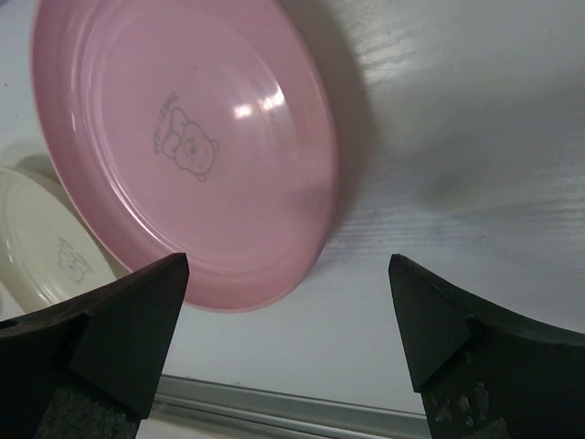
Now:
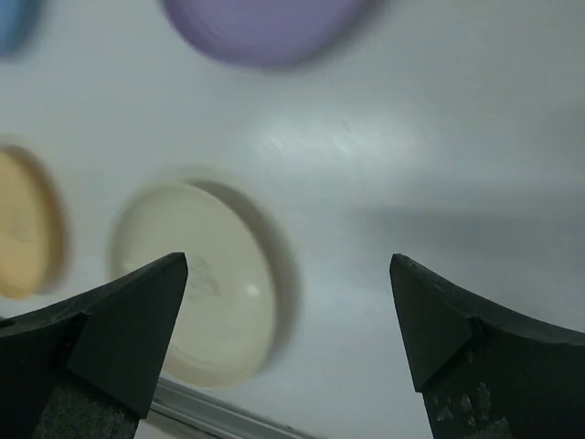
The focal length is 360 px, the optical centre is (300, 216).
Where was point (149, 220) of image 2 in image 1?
[15, 219]
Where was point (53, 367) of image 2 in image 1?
on the gripper
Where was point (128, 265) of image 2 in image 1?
[28, 269]
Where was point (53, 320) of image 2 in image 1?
on the gripper
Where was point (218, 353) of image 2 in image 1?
hidden
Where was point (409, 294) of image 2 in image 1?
on the gripper
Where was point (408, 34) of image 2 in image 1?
out of view
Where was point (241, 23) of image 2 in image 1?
out of view
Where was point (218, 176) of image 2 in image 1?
[31, 150]
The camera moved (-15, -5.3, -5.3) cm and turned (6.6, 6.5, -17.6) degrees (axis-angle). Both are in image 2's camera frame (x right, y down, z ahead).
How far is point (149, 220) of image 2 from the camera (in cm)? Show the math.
Match in image 1: (15, 219)
Lens distortion: small
Corrected for the turn = (15, 219) rotated by (-6.6, -6.5, 17.6) degrees = (-48, 161)
Disparity in x = -48 - 149 = -197 px
Pixels from centre = -48 - 300 = -348 px
Depth = (focal length * move right - pixels from centre * move ahead) / disparity = (360 * (-15) - (-348) * (-5.3)) / (-197) = (-5400 - 1844.4) / (-197) = -7244.4 / (-197) = 36.8 cm
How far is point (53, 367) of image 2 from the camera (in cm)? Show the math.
Match in image 1: it moves with the camera, so can't triangulate
Estimated depth: about 7.1 cm
